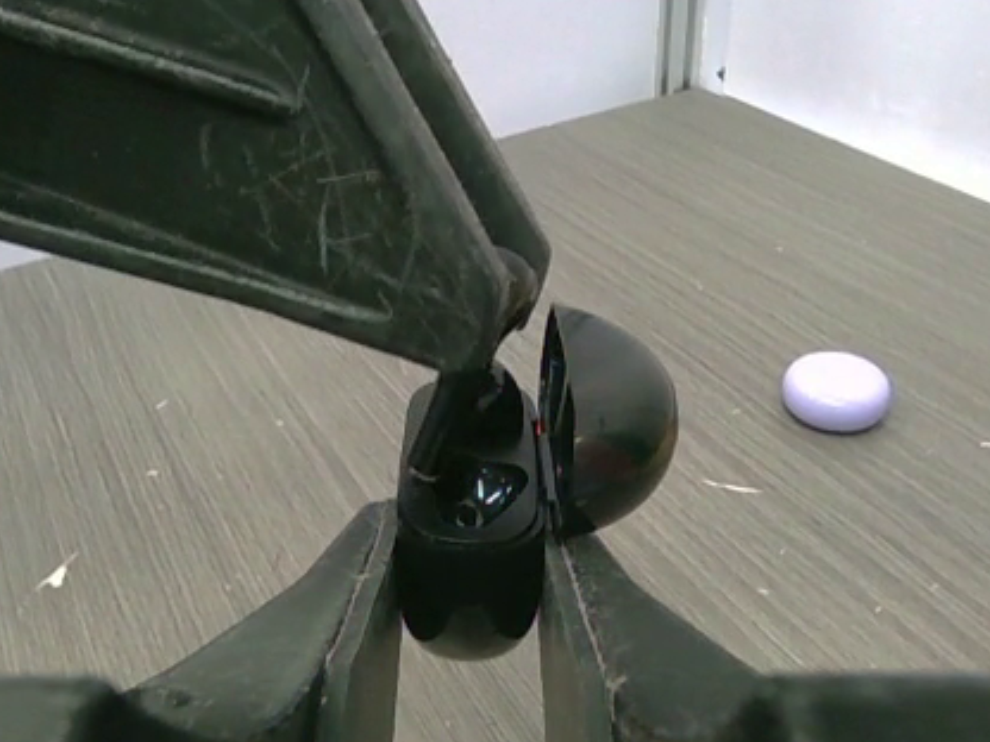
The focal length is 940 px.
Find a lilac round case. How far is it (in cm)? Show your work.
Pixel: (836, 388)
Edges: (781, 392), (893, 392)
Span in pixels = 893 - 781 = 112 px
Actual span ≈ 5.0 cm
Depth = focal length * actual span / span in pixels = 940 * 5.0 / 112 = 42.0 cm
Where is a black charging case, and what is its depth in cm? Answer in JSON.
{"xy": [470, 581], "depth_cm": 12.0}
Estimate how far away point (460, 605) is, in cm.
12.2
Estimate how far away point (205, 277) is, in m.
0.112
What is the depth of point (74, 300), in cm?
58.2
